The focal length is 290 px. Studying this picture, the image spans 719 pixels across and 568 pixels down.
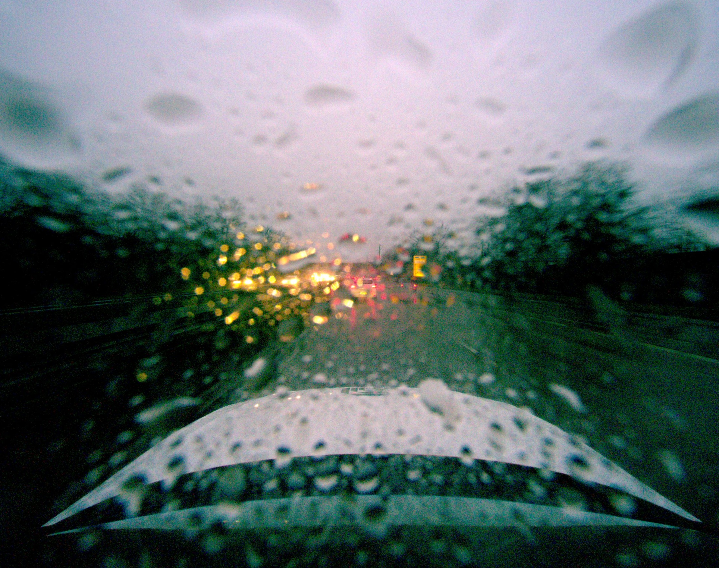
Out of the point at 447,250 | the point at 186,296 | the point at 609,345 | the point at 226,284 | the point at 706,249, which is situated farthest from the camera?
the point at 447,250

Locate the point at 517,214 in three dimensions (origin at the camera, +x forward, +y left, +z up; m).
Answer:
(28.16, -15.35, 6.67)

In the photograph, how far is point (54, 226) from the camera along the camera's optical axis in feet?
64.9

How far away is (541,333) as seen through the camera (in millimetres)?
7783

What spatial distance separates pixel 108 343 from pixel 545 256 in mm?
32353

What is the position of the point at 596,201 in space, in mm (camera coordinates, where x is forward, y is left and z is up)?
(23499, -19279, 6621)

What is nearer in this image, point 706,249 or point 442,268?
point 706,249

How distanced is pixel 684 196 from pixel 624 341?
16229 mm

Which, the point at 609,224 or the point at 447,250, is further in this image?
the point at 447,250

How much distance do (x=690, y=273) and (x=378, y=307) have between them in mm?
19251

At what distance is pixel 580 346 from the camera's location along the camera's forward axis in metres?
6.32

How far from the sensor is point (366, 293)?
18.0 metres

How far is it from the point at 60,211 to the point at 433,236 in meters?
53.1

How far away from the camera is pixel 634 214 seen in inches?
913

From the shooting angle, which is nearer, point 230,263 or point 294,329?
point 294,329

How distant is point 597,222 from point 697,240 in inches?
238

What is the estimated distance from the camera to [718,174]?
15.1 m

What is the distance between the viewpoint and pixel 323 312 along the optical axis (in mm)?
12830

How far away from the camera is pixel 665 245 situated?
18.7 metres

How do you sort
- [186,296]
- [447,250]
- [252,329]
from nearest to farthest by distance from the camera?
[186,296] → [252,329] → [447,250]

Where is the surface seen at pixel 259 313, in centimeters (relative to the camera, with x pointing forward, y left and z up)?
(785, 267, -77)

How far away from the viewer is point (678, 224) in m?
17.1

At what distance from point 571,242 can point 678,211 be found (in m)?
7.35
